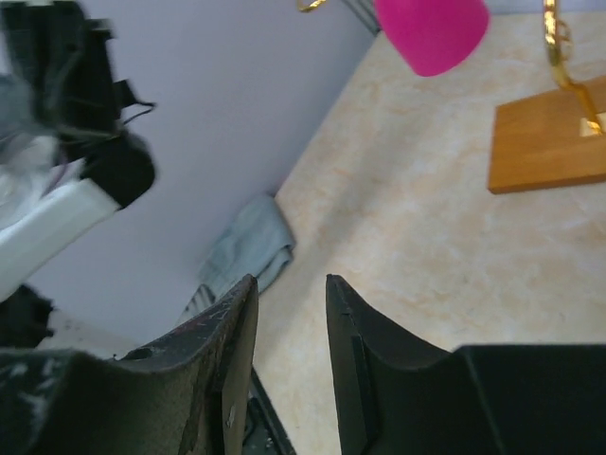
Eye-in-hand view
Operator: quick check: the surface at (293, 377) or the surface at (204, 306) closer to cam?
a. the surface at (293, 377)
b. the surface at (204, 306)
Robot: a
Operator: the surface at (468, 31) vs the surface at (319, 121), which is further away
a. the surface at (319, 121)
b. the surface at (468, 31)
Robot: a
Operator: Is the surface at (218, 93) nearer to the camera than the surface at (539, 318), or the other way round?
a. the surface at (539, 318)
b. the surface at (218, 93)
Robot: a
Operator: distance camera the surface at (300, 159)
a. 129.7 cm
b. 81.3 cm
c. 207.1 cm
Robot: b
